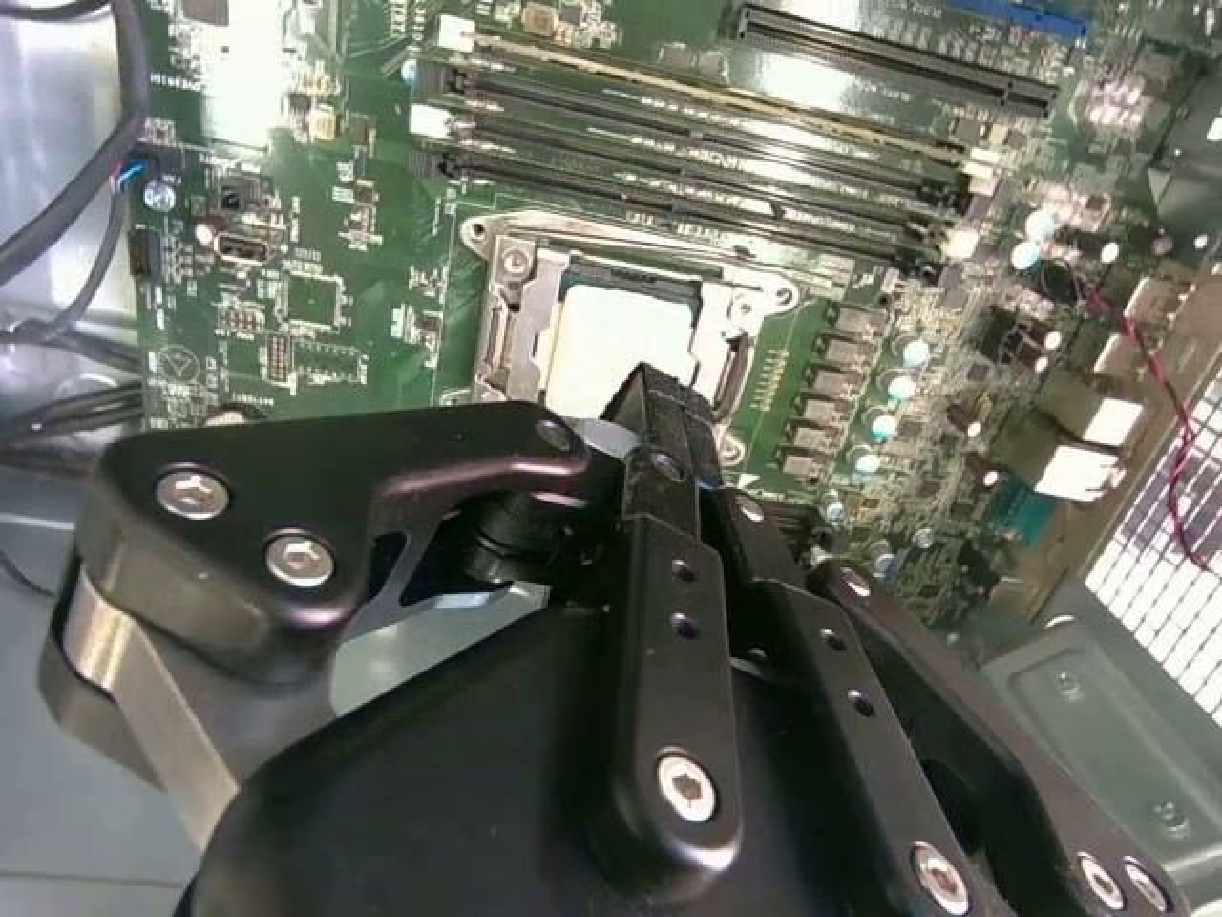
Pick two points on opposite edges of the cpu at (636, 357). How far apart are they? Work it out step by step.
Physical size ≈ 4.2 cm
Edge pixels: (552, 346), (689, 365)
Size in pixels = sqrt((689 - 552)^2 + (365 - 346)^2) = 138 px
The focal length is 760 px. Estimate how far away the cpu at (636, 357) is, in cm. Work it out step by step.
Distance from the camera = focal length * physical size / size in pixels = 760 * 4.2 / 138 = 23.1 cm
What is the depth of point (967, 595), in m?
0.291
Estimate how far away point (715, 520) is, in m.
0.126
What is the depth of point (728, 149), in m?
0.211
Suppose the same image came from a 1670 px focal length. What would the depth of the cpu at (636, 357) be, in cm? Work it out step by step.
Distance from the camera = focal length * physical size / size in pixels = 1670 * 4.2 / 138 = 50.8 cm
